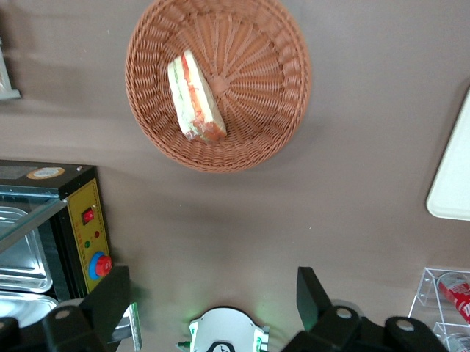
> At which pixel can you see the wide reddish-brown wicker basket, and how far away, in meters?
(257, 124), 0.508 m
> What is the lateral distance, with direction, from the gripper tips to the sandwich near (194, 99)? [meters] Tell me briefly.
Maybe 0.047 m left.
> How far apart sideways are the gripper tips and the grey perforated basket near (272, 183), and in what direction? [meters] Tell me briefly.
I don't see the grey perforated basket anywhere in the frame.
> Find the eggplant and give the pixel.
I don't see any eggplant in this image.
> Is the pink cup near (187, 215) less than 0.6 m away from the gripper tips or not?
I don't see the pink cup anywhere in the frame.
